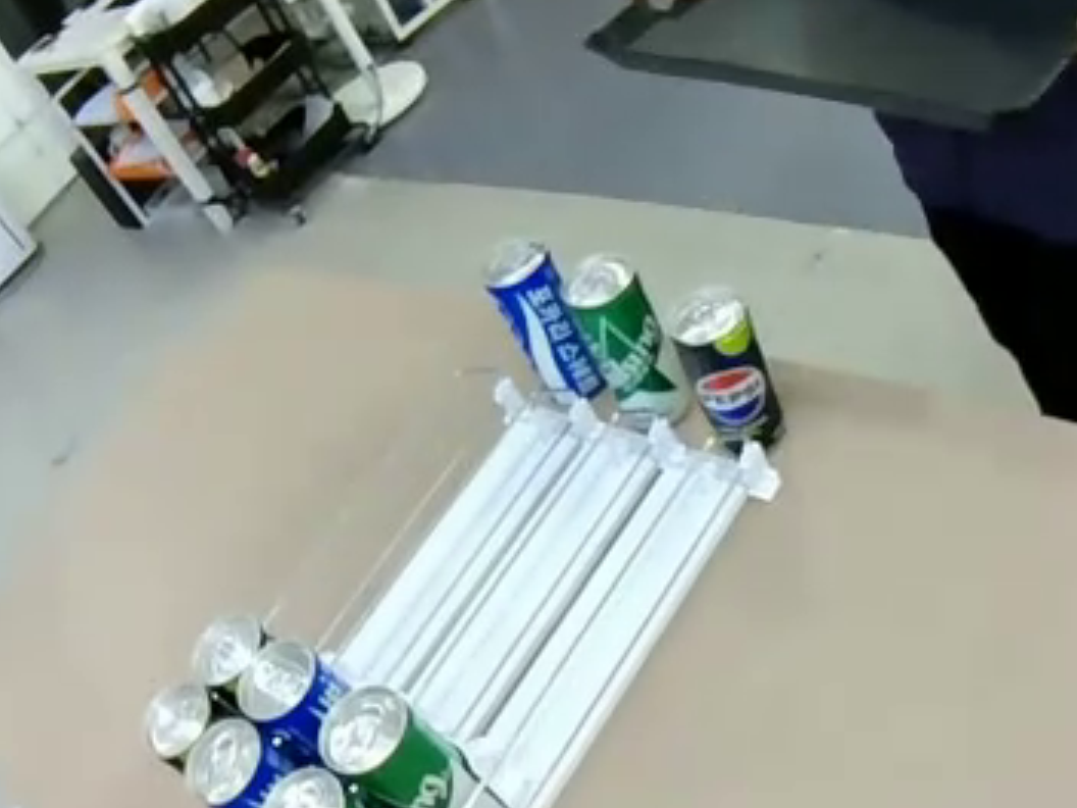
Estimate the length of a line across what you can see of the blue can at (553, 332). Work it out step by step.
Actual span ≈ 13.1 cm
Edges: (503, 246), (591, 396)
Span in the image = √((591 - 503)² + (396 - 246)²) = 174 px
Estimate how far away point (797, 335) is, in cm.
205.5
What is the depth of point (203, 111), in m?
2.645
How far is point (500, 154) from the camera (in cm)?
278.0
